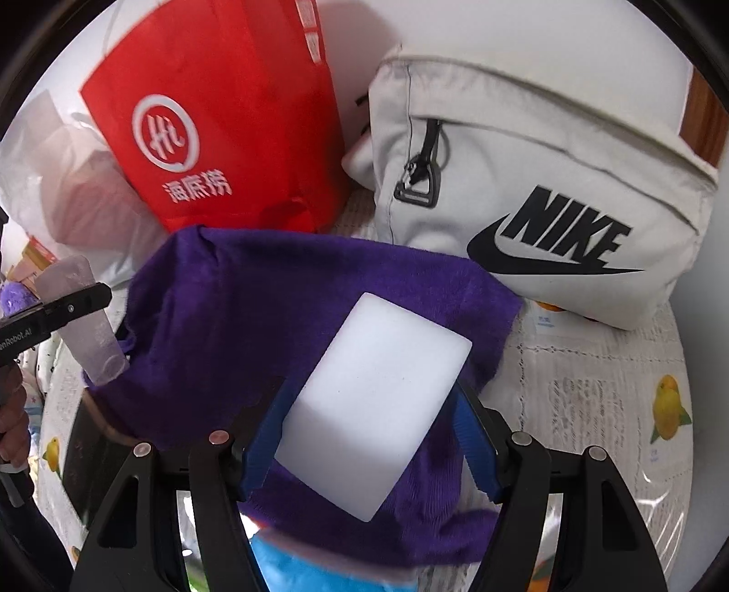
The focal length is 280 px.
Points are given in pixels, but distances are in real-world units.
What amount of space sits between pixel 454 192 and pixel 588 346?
17.0 centimetres

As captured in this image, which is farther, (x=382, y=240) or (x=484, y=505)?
(x=382, y=240)

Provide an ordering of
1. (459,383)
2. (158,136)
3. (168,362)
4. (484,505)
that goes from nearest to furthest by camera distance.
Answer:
1. (459,383)
2. (484,505)
3. (158,136)
4. (168,362)

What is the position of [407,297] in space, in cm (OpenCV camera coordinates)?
(2.8, -1.0, 21.2)

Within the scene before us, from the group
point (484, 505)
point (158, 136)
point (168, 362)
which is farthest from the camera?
point (168, 362)

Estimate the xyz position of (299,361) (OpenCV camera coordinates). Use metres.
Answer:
(-0.054, 0.039, 0.206)

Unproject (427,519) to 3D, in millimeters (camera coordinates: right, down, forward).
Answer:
(30, 111, 115)

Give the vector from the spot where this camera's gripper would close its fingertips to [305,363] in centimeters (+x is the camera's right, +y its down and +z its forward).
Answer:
(-5.0, 0.4, 7.5)

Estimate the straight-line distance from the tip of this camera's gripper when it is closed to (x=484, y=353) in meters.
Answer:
0.072

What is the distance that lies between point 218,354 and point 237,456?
0.583 feet

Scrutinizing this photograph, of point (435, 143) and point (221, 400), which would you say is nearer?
point (435, 143)

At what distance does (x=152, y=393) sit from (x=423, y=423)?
9.96 inches

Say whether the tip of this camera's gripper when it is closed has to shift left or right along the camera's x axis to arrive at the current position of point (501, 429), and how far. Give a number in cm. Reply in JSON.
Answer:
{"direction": "right", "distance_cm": 4.1}

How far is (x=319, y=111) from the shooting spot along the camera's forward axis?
0.200 m

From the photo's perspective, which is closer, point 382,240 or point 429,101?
point 429,101

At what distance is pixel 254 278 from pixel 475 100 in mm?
238

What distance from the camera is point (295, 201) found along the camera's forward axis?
217 millimetres

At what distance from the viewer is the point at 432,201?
180 mm

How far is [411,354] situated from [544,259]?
0.437 feet

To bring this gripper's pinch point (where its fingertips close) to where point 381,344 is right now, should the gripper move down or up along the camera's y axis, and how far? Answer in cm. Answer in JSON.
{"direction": "up", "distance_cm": 2.3}

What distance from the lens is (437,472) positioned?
5.22 inches

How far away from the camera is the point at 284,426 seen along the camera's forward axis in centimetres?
10.3

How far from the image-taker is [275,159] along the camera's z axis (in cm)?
18.1

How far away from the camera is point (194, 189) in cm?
21.5

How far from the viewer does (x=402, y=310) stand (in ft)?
0.370

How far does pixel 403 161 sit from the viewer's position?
0.186 meters

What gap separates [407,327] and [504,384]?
0.120 m
